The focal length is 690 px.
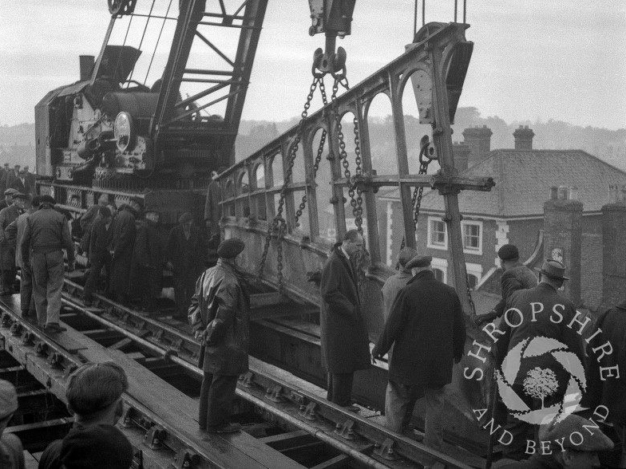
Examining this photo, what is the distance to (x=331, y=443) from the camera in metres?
5.98

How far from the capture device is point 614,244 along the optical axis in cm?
1314

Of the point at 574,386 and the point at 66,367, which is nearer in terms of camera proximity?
the point at 574,386

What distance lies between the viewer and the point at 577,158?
21840 mm

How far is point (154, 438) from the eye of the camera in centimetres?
594

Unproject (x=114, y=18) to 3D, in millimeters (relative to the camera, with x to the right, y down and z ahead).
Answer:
(-3547, -3862, 12368)

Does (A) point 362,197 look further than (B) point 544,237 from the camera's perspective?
No

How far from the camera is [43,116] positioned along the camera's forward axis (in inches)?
601

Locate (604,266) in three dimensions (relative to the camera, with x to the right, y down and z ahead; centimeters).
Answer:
(531, 59, 1256)

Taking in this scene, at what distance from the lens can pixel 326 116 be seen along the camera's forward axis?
789 centimetres

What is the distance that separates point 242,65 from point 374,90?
5.07m

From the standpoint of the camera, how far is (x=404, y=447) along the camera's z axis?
565 cm

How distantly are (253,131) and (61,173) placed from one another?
17.2 m

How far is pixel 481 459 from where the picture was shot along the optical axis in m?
5.61

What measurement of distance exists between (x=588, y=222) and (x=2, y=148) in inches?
1044

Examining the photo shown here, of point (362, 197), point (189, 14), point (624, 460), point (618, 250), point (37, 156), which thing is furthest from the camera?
point (37, 156)

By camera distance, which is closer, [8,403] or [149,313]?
[8,403]

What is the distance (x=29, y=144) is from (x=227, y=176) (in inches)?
996

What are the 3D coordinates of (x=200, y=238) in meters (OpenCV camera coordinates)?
(-1.87, 0.07, 11.52)

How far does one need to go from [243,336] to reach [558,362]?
250 centimetres

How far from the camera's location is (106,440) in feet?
10.4

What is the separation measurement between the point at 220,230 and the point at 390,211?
58.6 ft

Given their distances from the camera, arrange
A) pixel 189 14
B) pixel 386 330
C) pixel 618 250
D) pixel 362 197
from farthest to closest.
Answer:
1. pixel 618 250
2. pixel 189 14
3. pixel 362 197
4. pixel 386 330
